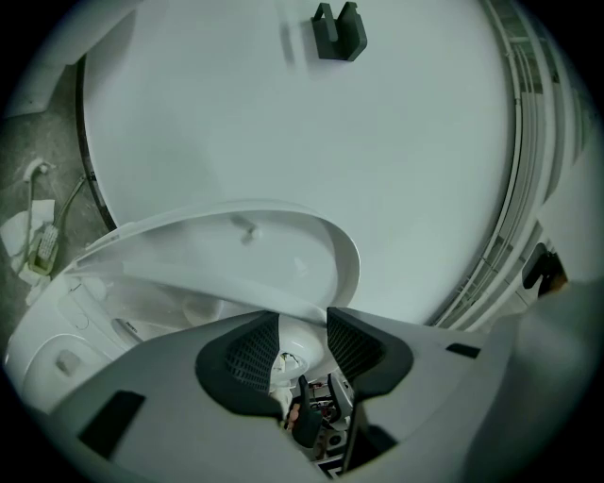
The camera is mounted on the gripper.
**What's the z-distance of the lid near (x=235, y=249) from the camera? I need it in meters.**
0.202 m.

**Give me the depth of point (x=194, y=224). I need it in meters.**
0.168 m.

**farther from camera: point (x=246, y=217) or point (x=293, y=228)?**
Point (x=293, y=228).

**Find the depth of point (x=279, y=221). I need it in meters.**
0.200 m.

